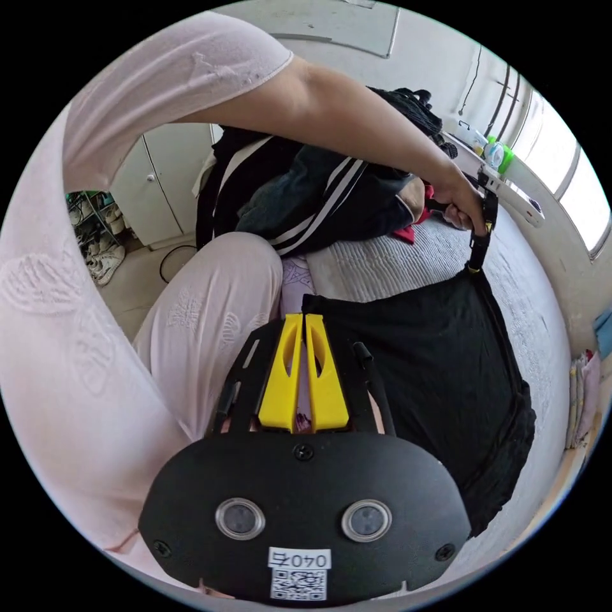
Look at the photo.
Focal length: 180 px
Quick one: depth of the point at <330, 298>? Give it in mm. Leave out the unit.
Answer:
248
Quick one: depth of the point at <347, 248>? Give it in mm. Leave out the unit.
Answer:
286
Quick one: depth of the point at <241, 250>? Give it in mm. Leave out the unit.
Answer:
219
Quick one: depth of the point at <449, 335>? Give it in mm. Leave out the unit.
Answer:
226
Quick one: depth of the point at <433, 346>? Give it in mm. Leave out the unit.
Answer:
216
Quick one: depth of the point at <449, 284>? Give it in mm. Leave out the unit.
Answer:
276
